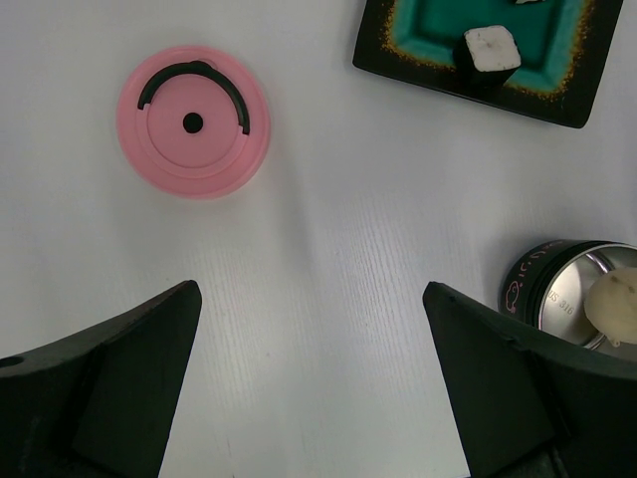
The axial distance from the jaws to the pink lid is 196 millimeters.
With respect to the gripper tips, the lateral displacement of the pink lid is 102 millimeters to the left.
